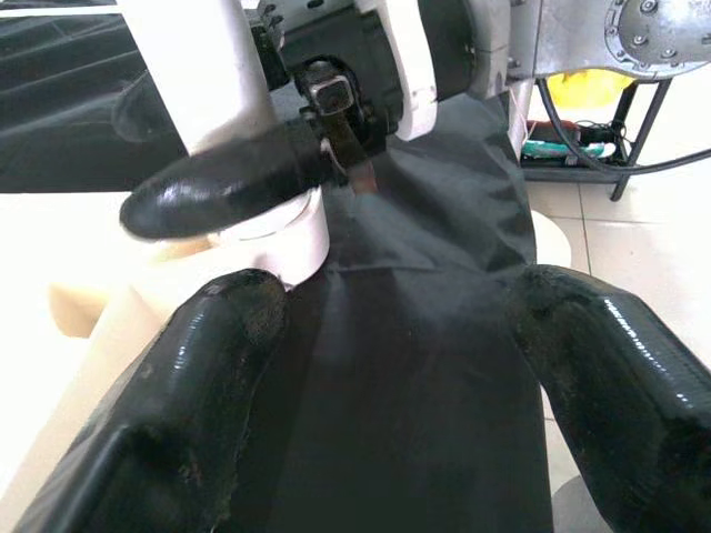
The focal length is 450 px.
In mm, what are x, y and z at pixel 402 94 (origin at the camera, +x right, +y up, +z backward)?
(14, 57, -147)

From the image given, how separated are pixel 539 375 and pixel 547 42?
12.9 centimetres

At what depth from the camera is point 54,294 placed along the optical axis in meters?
0.223

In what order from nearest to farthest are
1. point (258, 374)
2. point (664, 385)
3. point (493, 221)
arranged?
point (664, 385), point (258, 374), point (493, 221)

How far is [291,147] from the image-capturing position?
0.481ft

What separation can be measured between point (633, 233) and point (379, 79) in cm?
105.6

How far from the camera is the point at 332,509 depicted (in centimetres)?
17.0

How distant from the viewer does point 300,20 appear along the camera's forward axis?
139mm

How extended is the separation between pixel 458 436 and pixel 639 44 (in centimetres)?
16.0

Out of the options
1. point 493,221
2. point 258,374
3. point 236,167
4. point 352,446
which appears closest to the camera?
point 258,374

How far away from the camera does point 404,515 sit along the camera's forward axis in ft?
0.543

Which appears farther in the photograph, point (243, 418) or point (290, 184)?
point (290, 184)

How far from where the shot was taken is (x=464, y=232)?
24.9 cm

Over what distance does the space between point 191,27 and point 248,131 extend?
3.7 centimetres

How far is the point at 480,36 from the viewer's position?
15.0 cm

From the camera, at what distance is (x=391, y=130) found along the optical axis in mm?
157

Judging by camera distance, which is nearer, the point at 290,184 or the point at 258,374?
the point at 258,374

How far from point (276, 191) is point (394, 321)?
97mm

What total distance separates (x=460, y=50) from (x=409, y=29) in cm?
2.7

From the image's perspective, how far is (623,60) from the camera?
161 mm

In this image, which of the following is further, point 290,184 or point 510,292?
point 290,184

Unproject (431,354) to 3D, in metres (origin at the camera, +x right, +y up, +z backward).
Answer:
(0.032, -0.040, -0.205)

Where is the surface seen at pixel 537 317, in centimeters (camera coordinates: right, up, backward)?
(3.4, -1.0, -8.6)
